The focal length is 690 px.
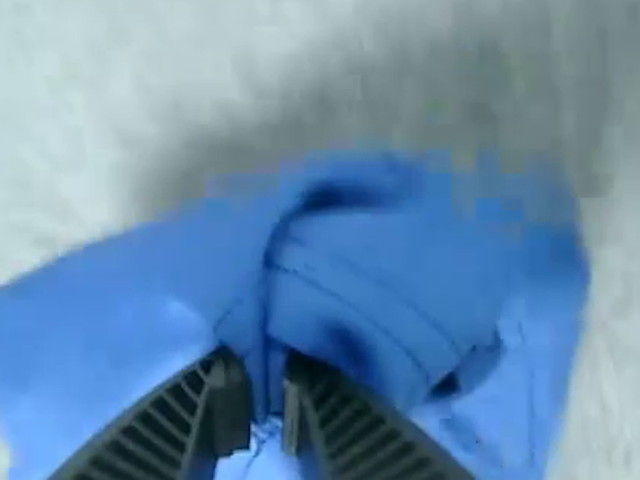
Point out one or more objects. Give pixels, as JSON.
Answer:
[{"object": "blue shirt", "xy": [427, 293]}]

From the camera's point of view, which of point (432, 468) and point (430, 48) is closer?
point (432, 468)

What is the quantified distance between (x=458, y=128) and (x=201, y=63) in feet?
0.311

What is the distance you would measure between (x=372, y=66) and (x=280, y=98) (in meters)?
0.034

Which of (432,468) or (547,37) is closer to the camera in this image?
(432,468)

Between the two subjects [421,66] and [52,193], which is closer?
[421,66]

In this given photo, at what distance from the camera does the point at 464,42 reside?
0.226 m

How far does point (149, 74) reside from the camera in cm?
25.7

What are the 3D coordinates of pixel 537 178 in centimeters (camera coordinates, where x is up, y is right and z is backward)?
(2.0, 7.0, -22.5)

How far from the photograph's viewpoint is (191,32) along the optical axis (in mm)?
251

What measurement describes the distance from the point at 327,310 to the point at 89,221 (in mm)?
164

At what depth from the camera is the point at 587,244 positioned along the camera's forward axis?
224 mm

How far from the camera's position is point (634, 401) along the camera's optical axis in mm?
225

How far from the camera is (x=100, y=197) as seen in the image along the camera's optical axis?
26.9cm

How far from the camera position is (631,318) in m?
0.223

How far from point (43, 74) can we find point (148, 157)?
0.054 m

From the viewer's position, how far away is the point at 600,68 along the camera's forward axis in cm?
21.7

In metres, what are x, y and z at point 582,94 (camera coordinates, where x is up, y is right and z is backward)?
(0.045, 0.081, -0.219)
